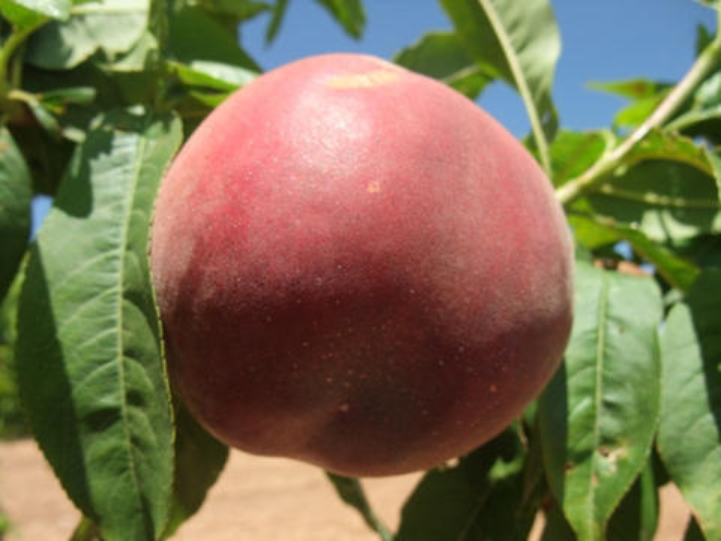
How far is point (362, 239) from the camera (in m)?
0.108
